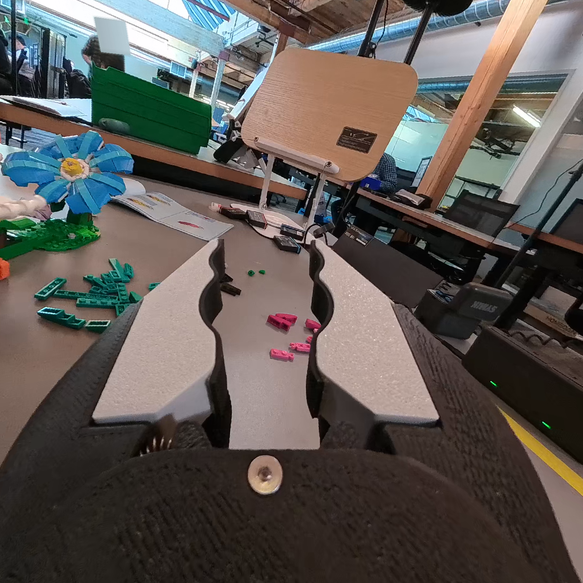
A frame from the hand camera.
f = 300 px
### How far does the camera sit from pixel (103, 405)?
approx. 2.5 in

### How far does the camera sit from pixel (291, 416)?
approx. 8.8 in

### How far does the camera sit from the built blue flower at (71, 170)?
approx. 11.6 in

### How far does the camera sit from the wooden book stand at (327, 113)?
approx. 23.3 in

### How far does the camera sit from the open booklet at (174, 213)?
approx. 20.4 in

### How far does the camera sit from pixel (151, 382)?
approx. 2.7 in

